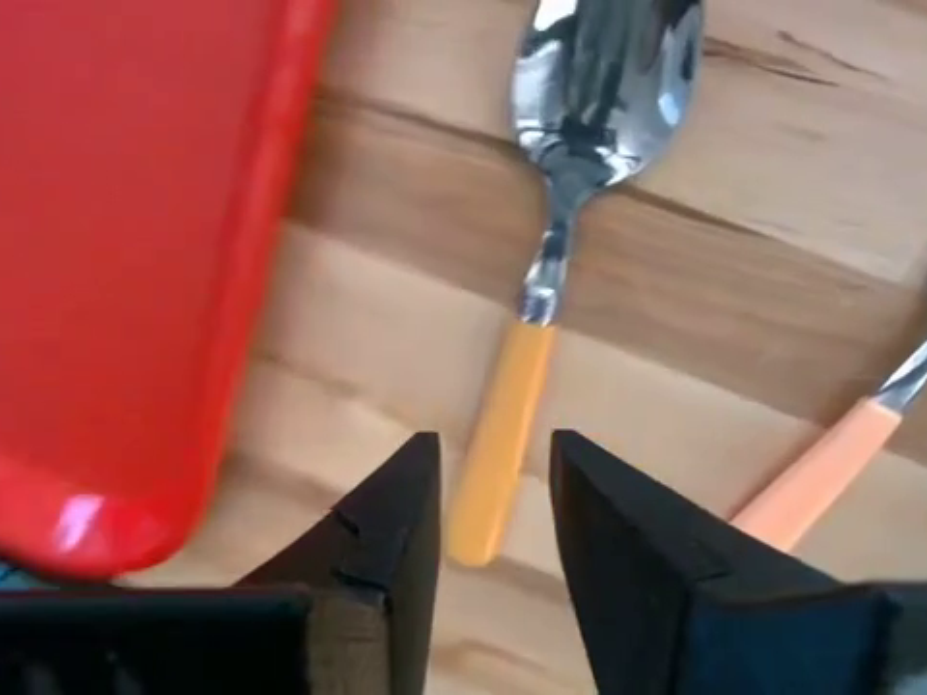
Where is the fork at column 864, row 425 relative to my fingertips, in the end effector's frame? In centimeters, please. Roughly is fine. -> 11 centimeters right, 3 centimeters down and 7 centimeters forward
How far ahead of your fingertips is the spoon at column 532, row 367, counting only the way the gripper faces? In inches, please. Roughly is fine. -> 3 inches
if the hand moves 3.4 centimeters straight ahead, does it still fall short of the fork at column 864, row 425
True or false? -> true
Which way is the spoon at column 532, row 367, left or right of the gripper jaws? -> right
